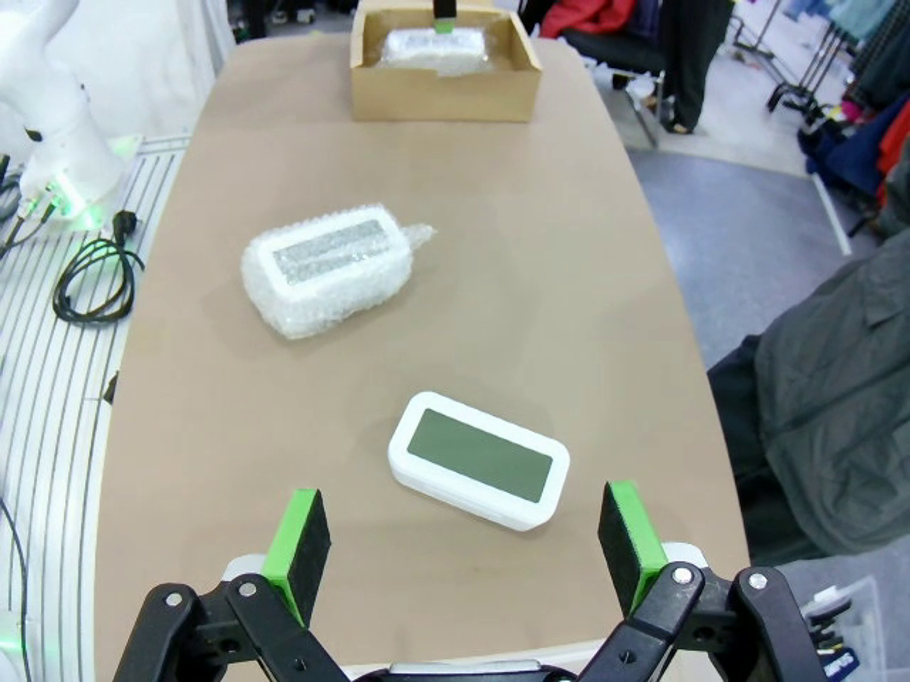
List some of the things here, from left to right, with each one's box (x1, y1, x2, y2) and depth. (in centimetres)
bubble-wrapped white device: [242, 205, 434, 338]; 43.2 cm
brown cardboard box: [350, 0, 542, 122]; 61.4 cm
bubble-wrapped white device: [378, 27, 493, 77]; 65.4 cm
white digital clock: [388, 392, 570, 531]; 38.6 cm
black chair: [519, 0, 665, 148]; 181.6 cm

